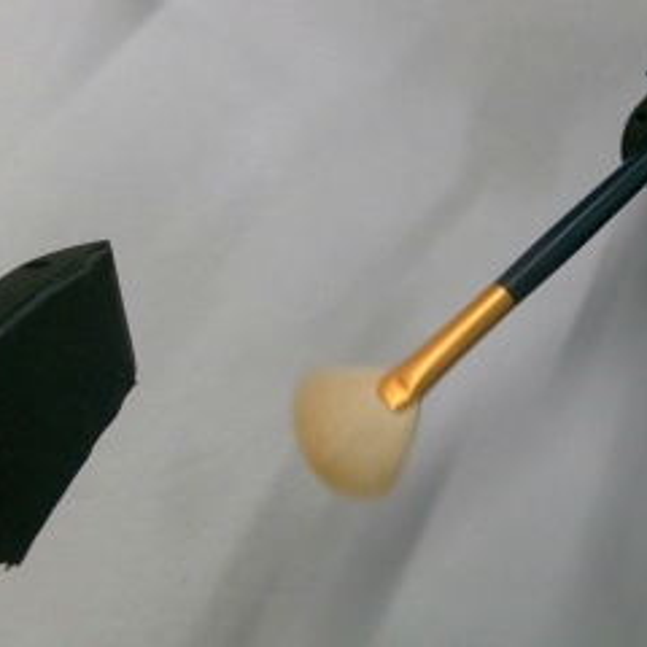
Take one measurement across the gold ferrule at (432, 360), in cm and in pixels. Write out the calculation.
Actual span ~ 3.7 cm
Opposite edges: (384, 401), (510, 295)
Span in the image = sqrt((510 - 384)**2 + (401 - 295)**2) = 165 px
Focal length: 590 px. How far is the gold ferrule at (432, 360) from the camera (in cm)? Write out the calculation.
Distance from the camera = focal length * actual span / span in the image = 590 * 3.7 / 165 = 13.2 cm
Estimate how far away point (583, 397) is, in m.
0.188
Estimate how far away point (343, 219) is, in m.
0.205
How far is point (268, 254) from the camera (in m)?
0.198
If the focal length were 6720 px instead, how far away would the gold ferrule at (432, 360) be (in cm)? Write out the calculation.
Distance from the camera = focal length * actual span / span in the image = 6720 * 3.7 / 165 = 150.7 cm
